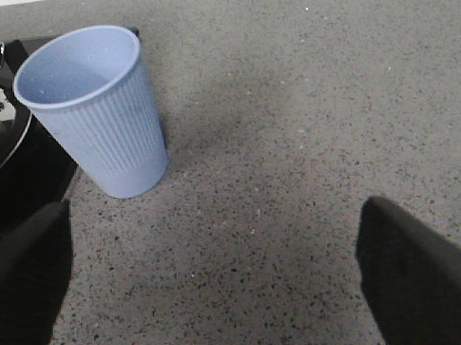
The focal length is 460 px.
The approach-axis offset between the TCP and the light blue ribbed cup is 22.6 cm.
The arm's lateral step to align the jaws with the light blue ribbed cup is 9.6 cm to the left.
